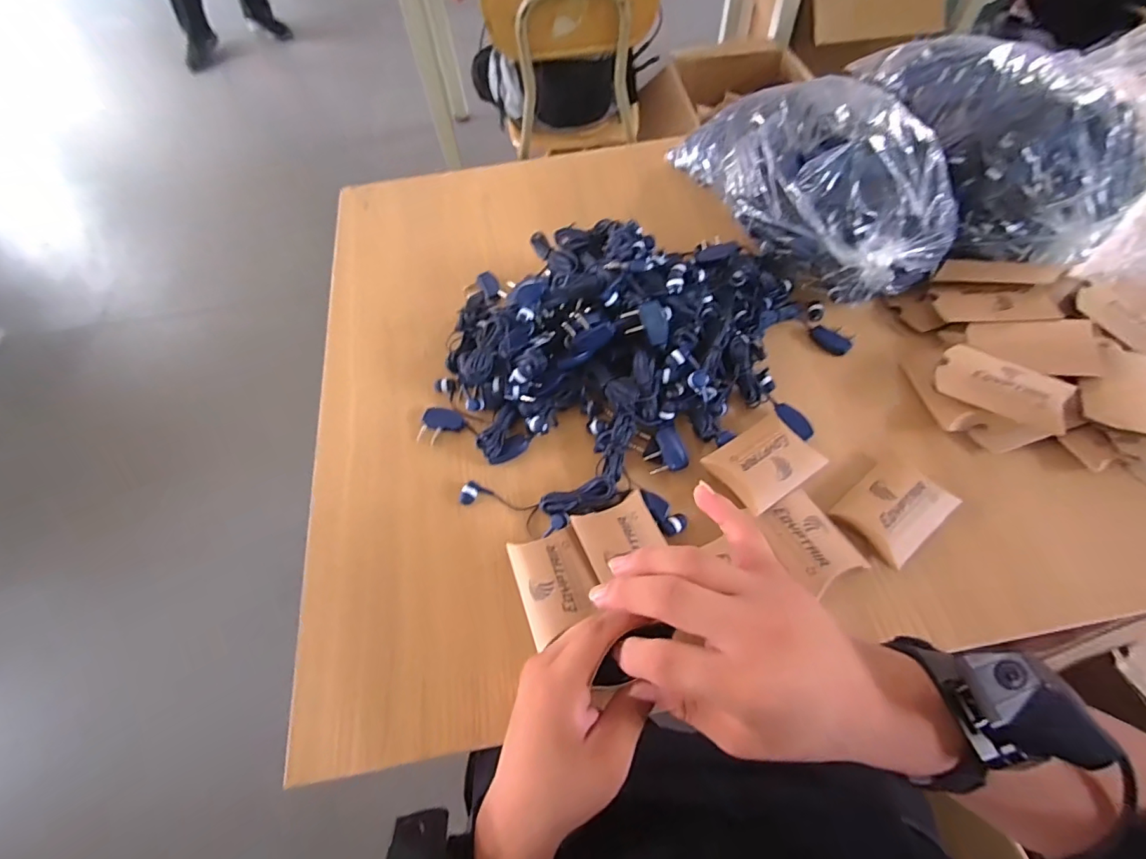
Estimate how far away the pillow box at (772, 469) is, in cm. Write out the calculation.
Edges: (700, 462), (828, 461)
Actual span ≈ 9.5 cm
Span in pixels = √((828 - 700)² + (462 - 461)²) = 128 px
Focal length ≈ 510 px
Depth = focal length · actual span / span in pixels = 510 · 9.5 / 128 = 37.9 cm
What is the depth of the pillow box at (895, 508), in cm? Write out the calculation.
Edges: (942, 487), (882, 558)
Actual span ≈ 6.7 cm
Span in pixels = √((942 - 882)² + (558 - 487)²) = 93 px
Depth = focal length · actual span / span in pixels = 510 · 6.7 / 93 = 36.7 cm
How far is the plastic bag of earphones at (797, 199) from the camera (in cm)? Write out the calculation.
Edges: (744, 96), (932, 275)
Actual span ≈ 24.3 cm
Span in pixels = √((932 - 744)² + (275 - 96)²) = 260 px
Depth = focal length · actual span / span in pixels = 510 · 24.3 / 260 = 47.7 cm
